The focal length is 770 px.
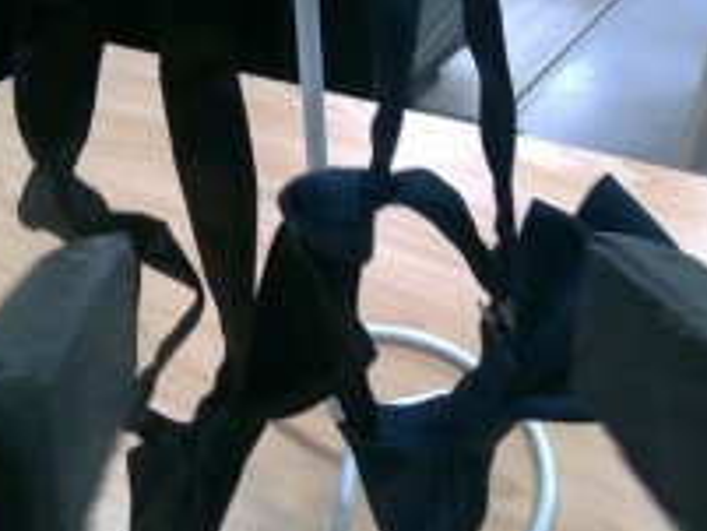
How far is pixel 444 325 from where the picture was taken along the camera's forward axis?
0.343 m

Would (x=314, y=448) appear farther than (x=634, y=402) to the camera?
Yes

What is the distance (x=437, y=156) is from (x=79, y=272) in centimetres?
39.1

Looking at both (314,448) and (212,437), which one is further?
(314,448)

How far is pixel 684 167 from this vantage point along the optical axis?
4.984 feet

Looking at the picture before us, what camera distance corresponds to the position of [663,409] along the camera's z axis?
3.30 inches

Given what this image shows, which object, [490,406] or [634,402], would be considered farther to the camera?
[490,406]

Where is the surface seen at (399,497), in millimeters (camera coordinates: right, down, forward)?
(11, 58, 195)

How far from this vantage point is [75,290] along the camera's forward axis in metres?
0.080

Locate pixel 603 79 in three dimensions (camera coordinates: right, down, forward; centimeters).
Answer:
(63.7, -47.9, 200.1)

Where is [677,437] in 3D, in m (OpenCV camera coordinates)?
(0.033, 0.018, 0.082)

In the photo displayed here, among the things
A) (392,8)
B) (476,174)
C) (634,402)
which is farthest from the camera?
(476,174)

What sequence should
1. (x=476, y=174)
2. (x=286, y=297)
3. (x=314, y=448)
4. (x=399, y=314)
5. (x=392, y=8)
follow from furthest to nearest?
(x=476, y=174)
(x=399, y=314)
(x=314, y=448)
(x=286, y=297)
(x=392, y=8)

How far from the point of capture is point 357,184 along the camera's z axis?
14.6 cm

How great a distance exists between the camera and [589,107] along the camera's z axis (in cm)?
189.1

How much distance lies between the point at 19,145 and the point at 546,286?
0.419 m

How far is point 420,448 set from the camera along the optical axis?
0.191 metres

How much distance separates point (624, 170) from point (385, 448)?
0.305 m

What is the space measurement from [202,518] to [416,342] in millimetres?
170

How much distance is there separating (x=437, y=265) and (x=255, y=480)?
0.479 ft

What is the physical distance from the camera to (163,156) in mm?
469

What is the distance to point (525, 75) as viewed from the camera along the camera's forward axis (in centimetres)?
203.4

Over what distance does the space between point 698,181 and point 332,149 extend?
20.7 centimetres
